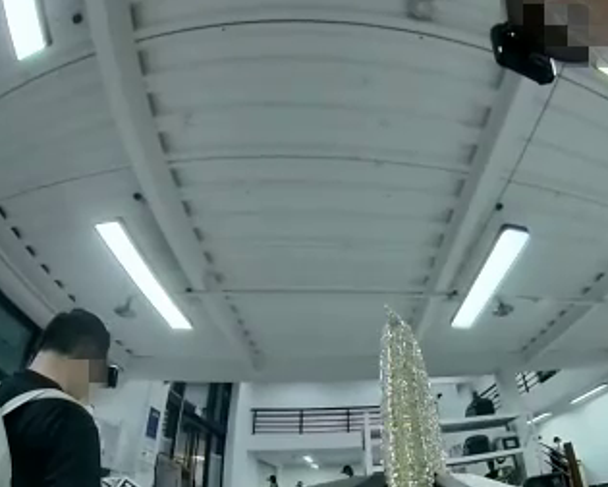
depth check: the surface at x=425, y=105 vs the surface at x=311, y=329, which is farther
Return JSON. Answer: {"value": "surface at x=311, y=329"}
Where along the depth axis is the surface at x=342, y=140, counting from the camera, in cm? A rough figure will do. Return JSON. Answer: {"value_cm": 180}
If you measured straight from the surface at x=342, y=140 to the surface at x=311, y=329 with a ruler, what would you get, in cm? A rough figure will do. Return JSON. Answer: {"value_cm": 219}
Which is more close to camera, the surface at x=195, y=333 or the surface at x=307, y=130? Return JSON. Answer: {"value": "surface at x=307, y=130"}
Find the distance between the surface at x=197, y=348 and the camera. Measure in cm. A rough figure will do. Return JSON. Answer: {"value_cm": 375}
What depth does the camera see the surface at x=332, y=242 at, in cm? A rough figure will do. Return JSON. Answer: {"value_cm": 237}
